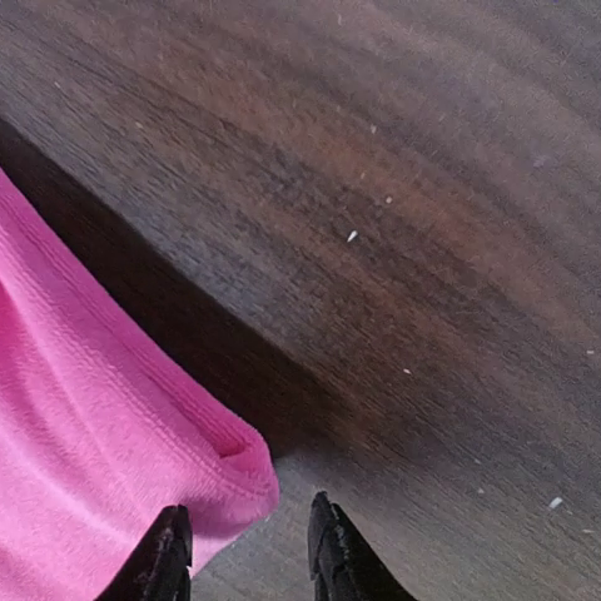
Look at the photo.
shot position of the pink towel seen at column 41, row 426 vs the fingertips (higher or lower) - higher
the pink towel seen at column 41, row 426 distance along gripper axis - 2.6 cm
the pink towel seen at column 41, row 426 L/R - left
